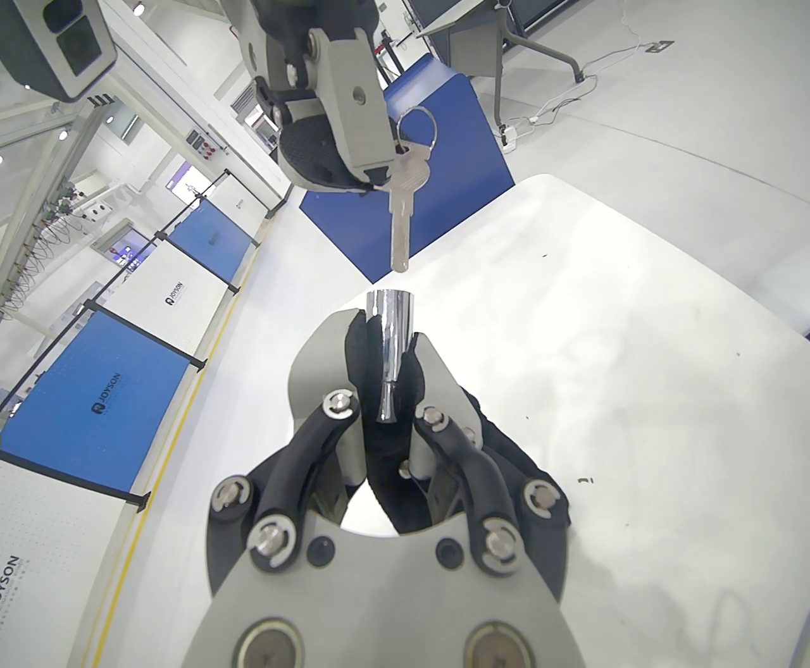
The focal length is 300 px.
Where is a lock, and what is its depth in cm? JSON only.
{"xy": [389, 335], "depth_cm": 11.2}
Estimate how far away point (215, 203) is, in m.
4.839
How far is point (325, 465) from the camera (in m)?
0.078
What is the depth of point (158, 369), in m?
3.043
